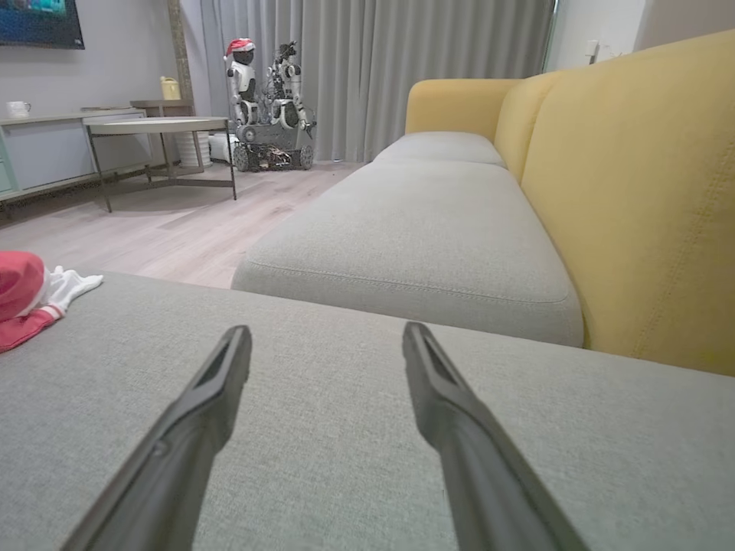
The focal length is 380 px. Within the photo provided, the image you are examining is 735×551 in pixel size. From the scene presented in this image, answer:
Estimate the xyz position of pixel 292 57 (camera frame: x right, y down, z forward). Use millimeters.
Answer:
(-633, -1829, 3247)

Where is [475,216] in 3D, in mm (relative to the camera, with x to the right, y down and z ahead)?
(211, -115, 792)

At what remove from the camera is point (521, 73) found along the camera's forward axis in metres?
3.282

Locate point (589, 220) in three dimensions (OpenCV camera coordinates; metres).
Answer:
(0.364, -0.088, 0.671)

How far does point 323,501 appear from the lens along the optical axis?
7.69 inches

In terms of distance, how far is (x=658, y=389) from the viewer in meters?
0.322

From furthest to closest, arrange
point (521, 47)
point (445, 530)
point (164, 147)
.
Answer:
point (521, 47) → point (164, 147) → point (445, 530)

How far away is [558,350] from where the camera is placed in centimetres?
37.5

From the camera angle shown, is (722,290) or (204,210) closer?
(722,290)

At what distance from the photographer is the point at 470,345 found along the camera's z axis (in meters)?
0.362

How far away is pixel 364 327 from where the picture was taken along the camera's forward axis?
0.380 m

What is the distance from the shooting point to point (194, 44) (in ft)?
11.565

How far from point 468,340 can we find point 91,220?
2206mm

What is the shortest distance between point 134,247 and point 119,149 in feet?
3.973

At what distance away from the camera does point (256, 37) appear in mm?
3556

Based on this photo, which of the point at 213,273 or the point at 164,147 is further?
the point at 164,147

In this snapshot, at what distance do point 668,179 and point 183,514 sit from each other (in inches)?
22.68

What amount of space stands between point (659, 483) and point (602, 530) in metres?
0.060

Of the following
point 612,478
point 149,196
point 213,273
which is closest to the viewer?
point 612,478

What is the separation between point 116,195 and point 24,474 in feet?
8.763

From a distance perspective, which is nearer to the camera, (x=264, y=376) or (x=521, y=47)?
(x=264, y=376)

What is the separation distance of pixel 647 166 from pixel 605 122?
22.7 centimetres

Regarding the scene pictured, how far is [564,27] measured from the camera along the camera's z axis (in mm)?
2634
